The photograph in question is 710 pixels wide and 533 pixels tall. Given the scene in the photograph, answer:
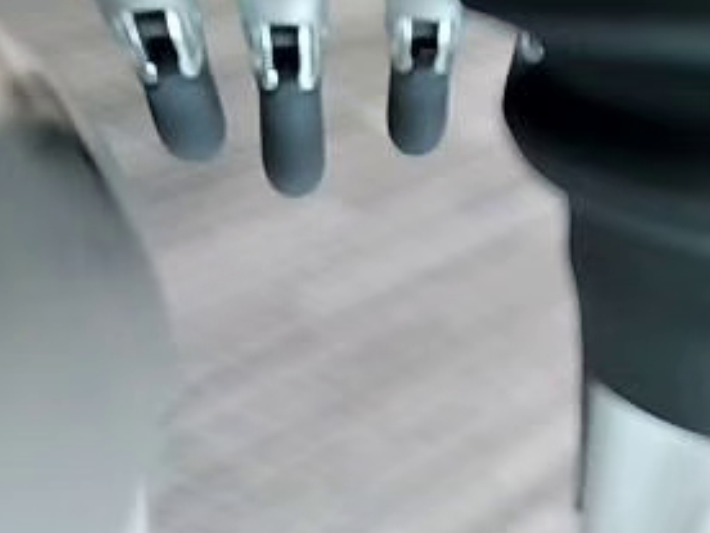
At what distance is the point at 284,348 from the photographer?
68.8 centimetres

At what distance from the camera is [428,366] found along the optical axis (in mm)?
770

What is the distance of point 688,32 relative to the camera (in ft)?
0.39

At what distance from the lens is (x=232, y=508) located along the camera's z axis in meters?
0.65

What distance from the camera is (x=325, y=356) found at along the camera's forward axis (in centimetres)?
70.8

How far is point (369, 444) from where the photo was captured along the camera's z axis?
0.73m

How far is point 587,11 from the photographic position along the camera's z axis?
0.412 ft

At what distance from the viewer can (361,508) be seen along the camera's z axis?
2.352ft

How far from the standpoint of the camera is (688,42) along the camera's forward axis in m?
0.12
